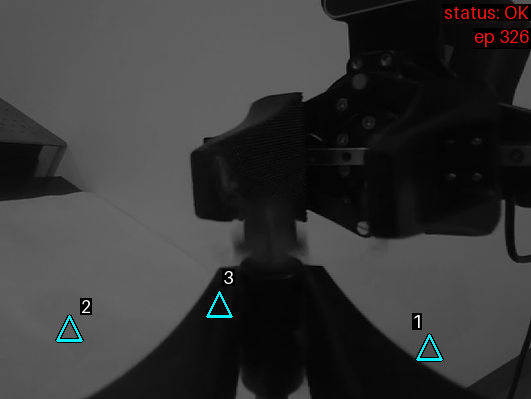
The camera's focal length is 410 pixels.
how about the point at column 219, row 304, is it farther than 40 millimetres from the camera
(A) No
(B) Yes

B

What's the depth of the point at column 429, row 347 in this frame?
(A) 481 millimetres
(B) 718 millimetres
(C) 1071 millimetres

B

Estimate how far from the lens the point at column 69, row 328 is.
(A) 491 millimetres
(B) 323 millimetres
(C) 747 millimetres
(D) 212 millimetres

A

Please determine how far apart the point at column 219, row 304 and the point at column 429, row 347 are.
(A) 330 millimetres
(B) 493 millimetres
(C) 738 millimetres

C

